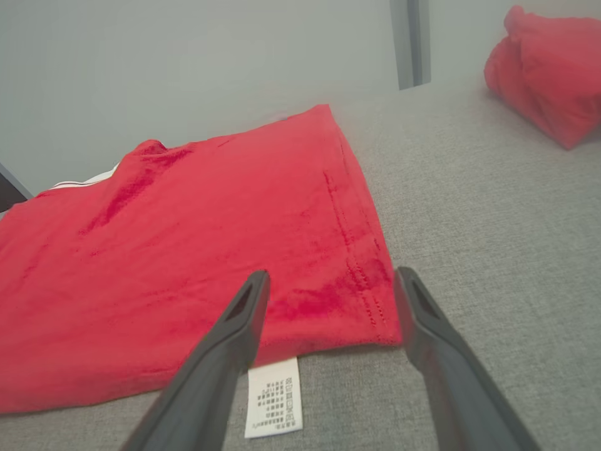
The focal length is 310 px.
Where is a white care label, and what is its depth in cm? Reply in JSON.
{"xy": [275, 399], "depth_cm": 13.5}
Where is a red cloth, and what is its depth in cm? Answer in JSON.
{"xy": [92, 292], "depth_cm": 21.0}
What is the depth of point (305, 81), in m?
0.628
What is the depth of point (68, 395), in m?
0.152
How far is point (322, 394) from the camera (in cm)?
13.2
